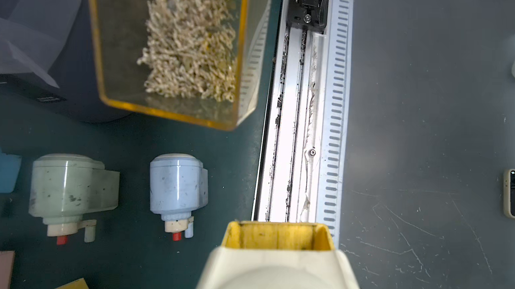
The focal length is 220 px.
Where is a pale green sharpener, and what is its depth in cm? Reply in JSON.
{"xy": [70, 189], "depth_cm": 24.2}
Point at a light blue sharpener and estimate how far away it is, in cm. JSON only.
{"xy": [178, 186], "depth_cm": 24.9}
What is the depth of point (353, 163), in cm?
36.2
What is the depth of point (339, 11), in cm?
40.1
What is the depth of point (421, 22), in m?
0.415
